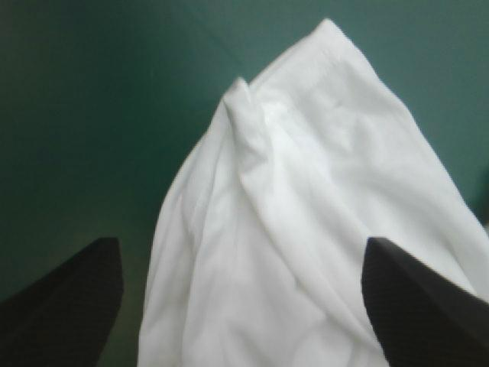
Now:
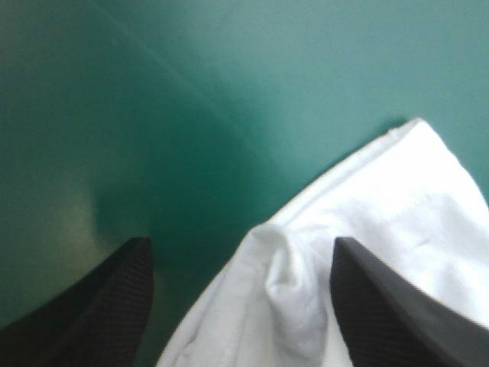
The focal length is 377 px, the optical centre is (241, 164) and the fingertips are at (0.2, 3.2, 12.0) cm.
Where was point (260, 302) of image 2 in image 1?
[228, 138]
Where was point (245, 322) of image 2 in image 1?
[220, 151]
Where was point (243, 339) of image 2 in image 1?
[219, 160]
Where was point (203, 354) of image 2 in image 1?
[195, 181]
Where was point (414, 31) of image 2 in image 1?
out of view
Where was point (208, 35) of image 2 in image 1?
out of view
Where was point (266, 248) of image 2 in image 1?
[231, 106]
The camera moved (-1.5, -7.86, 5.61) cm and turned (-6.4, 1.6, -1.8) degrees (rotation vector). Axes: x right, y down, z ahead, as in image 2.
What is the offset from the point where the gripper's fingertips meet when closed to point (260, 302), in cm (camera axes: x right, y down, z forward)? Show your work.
Match in image 1: (228, 138)
Lens distortion: small
Corrected for the turn = (228, 138) rotated by (6.4, -1.6, 1.8) degrees = (219, 95)
Shift in y = 95 − 302 = -207 px
Pixels from centre = 95 − 164 = -69 px
Depth = (focal length × move down − pixels from centre × move ahead) / shift = (377 × (-7.86) − (-69) × 5.61) / (-207) = (-2963.22 − (-387.09)) / (-207) = -2576.13 / (-207) = 12.4 cm
Right of the camera = (x − centre x) × depth / focal length = (260 − 241) × 12.4 / 377 = 0.6 cm
Down from the camera = (y − centre y) × depth / focal length = (302 − 164) × 12.4 / 377 = 4.5 cm
From the fingertips = (right, down, depth) − fingertips = (0.6, 4.5, 12.4) − (0.2, 3.2, 12.0) = (0.4, 1.3, 0.4) cm
Between the fingers? maybe
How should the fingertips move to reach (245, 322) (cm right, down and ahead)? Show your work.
Match in image 1: (220, 151)
Lens distortion: small
Corrected for the turn = (220, 151) rotated by (6.4, -1.6, 1.8) degrees = (210, 108)
Shift in y = 108 − 322 = -214 px
Pixels from centre = 108 − 164 = -56 px
Depth = (focal length × move down − pixels from centre × move ahead) / shift = (377 × (-7.86) − (-56) × 5.61) / (-214) = (-2963.22 − (-314.16)) / (-214) = -2649.06 / (-214) = 12.4 cm
Right of the camera = (x − centre x) × depth / focal length = (245 − 241) × 12.4 / 377 = 0.1 cm
Down from the camera = (y − centre y) × depth / focal length = (322 − 164) × 12.4 / 377 = 5.2 cm
From the fingertips = (right, down, depth) − fingertips = (0.1, 5.2, 12.4) − (0.2, 3.2, 12.0) = (-0.1, 2.0, 0.4) cm
Between the fingers? no
